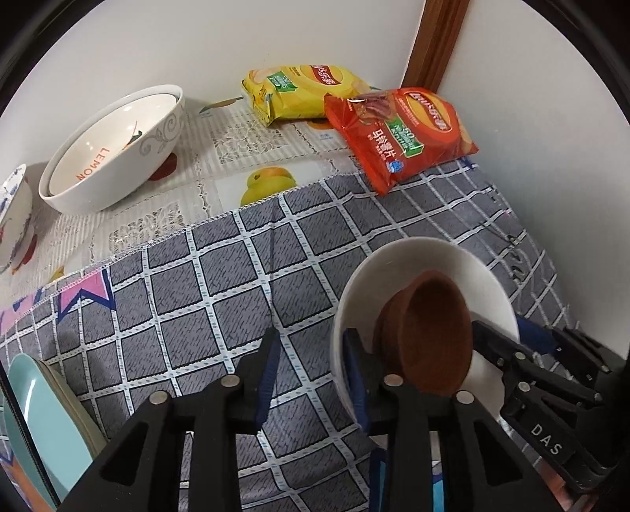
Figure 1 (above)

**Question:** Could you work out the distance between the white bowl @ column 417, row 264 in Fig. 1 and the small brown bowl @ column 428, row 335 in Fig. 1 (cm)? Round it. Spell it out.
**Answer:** Four centimetres.

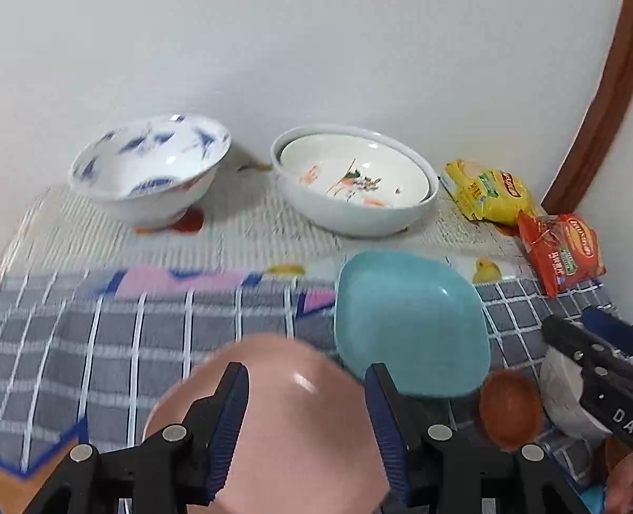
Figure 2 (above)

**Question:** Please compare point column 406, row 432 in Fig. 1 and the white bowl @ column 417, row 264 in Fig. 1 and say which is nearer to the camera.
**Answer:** Point column 406, row 432 in Fig. 1.

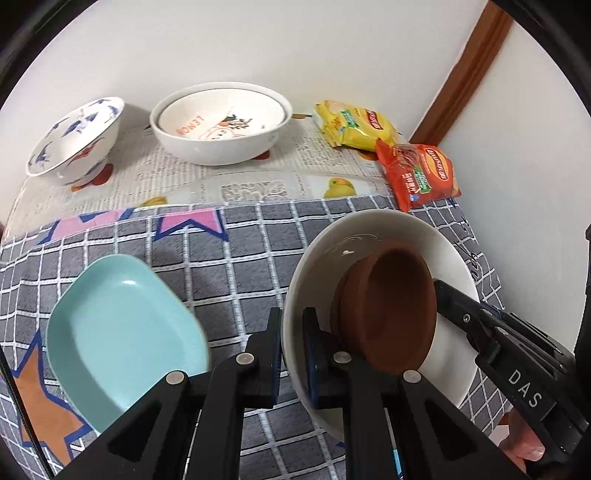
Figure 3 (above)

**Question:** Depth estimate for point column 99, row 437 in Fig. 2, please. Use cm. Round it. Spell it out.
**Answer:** Seventeen centimetres.

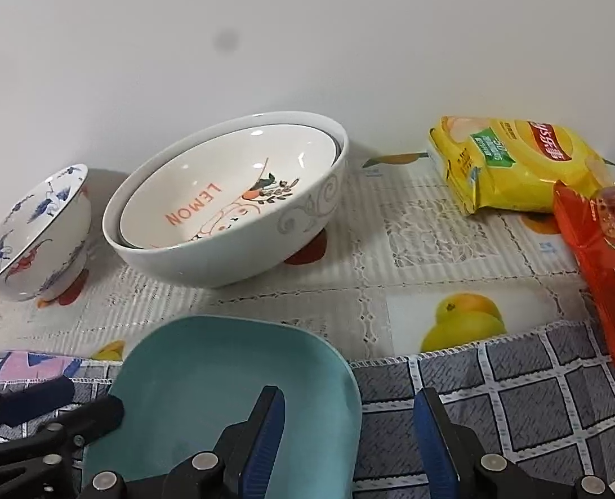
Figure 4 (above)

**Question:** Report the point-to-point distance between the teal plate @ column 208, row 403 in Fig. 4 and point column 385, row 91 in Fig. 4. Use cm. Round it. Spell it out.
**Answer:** Thirty-one centimetres.

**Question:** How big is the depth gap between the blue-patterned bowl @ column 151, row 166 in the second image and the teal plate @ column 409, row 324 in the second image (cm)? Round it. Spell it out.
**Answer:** Eight centimetres.

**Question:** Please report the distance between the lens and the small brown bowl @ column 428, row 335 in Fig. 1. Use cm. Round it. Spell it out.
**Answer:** Twelve centimetres.

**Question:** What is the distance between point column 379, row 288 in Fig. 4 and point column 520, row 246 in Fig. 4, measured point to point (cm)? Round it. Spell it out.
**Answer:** Twelve centimetres.

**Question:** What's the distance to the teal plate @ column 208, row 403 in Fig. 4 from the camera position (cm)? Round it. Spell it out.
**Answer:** Seventeen centimetres.

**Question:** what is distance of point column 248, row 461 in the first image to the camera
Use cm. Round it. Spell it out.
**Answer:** Eleven centimetres.

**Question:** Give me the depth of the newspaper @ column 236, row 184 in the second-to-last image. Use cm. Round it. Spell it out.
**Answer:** Twenty-six centimetres.

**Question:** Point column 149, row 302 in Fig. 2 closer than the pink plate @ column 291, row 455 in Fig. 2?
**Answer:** No.

